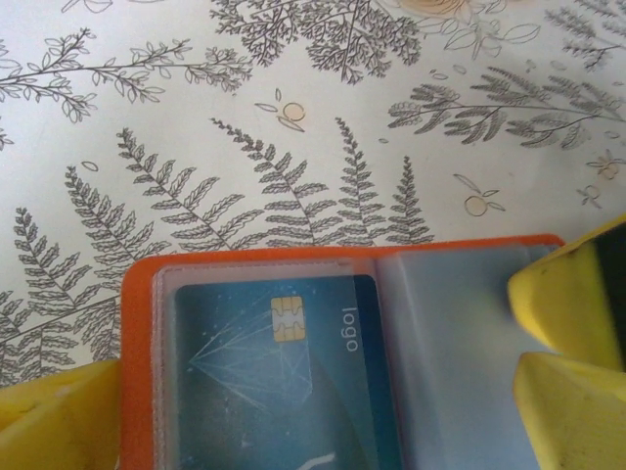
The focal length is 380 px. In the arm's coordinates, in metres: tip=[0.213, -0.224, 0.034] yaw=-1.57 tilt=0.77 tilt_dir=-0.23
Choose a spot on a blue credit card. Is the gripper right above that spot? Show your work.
Blue credit card: at (265, 383)
Going straight down, the gripper lands at: (321, 374)
Error right in the picture: about -0.014 m
Error up in the picture: about -0.002 m
Picture right, in the arm's axes = (cos(yaw), sin(yaw)) = (cos(-1.57), sin(-1.57)) = (0.001, -1.000)
Picture up, in the arm's axes = (-sin(yaw), cos(yaw)) = (1.000, 0.001)
Move = error right * picture right + error up * picture up = -0.014 * (0.001, -1.000) + (-0.002) * (1.000, 0.001) = (-0.002, 0.014) m
Target = tip + move = (0.213, -0.224) + (-0.002, 0.014) = (0.211, -0.210) m
Distance to move = sqrt((-0.002)^2 + 0.014^2) = 0.014 m
Lined up (within 0.02 m)? 0.014 < 0.02, so yes
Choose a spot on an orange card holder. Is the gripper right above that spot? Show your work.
Orange card holder: at (138, 334)
Going straight down, the gripper lands at: (321, 374)
Error right in the picture: about -0.044 m
Error up in the picture: about 0.010 m
Picture right, in the arm's axes = (cos(yaw), sin(yaw)) = (cos(-1.57), sin(-1.57)) = (0.001, -1.000)
Picture up, in the arm's axes = (-sin(yaw), cos(yaw)) = (1.000, 0.001)
Move = error right * picture right + error up * picture up = -0.044 * (0.001, -1.000) + 0.010 * (1.000, 0.001) = (0.010, 0.044) m
Target = tip + move = (0.213, -0.224) + (0.010, 0.044) = (0.223, -0.180) m
Distance to move = sqrt(0.010^2 + 0.044^2) = 0.045 m
Lined up (within 0.02 m)? 0.045 >= 0.02, so no
